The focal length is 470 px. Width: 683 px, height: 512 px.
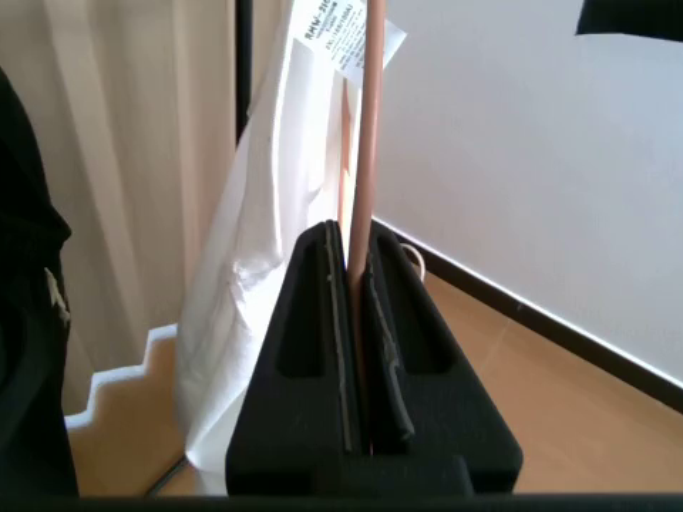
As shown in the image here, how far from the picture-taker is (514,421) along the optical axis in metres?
1.290

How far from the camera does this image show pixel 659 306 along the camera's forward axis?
1.241 metres

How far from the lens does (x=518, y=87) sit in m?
1.208

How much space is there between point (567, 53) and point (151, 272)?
3.663 ft

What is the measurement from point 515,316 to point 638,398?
0.396 meters

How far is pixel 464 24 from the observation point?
1217mm

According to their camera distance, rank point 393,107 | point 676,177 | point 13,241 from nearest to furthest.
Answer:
1. point 13,241
2. point 676,177
3. point 393,107

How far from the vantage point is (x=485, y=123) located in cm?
130.5

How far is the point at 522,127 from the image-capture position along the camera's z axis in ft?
4.097

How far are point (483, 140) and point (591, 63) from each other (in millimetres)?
323

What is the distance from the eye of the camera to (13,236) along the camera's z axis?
0.309 metres

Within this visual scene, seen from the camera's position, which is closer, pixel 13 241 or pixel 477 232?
pixel 13 241

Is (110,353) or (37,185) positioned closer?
(37,185)

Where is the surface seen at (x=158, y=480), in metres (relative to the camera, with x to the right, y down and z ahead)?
(-0.433, 0.531, 1.054)

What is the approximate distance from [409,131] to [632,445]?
1.081 metres

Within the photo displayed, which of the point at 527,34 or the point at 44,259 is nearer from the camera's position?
the point at 44,259

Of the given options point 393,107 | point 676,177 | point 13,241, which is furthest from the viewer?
point 393,107

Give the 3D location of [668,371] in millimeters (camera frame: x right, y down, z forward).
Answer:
(888, 317, 1306)

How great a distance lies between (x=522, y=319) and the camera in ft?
4.962

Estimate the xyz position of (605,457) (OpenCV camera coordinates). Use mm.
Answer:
(686, 526, 1237)

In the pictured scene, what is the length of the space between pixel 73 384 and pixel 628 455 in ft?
4.715

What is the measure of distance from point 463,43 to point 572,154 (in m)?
0.406

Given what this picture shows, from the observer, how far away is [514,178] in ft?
4.373
